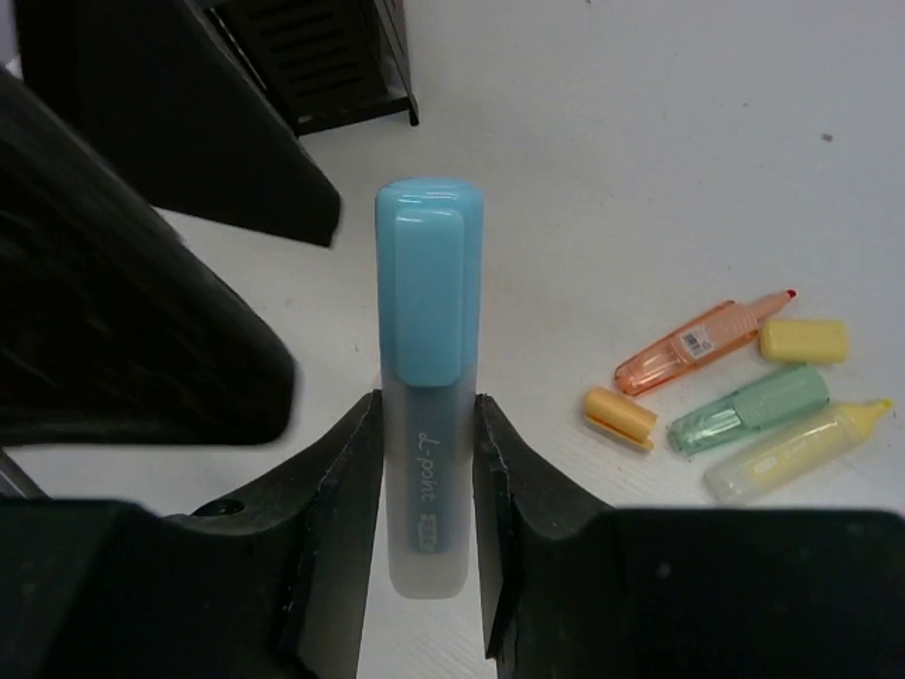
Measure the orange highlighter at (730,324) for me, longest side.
11.6 cm.
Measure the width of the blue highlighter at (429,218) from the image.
About 2.2 cm, judging by the image.
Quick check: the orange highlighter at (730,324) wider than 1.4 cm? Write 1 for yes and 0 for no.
1
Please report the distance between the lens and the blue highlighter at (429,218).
The camera is 11.5 cm from the blue highlighter at (429,218).
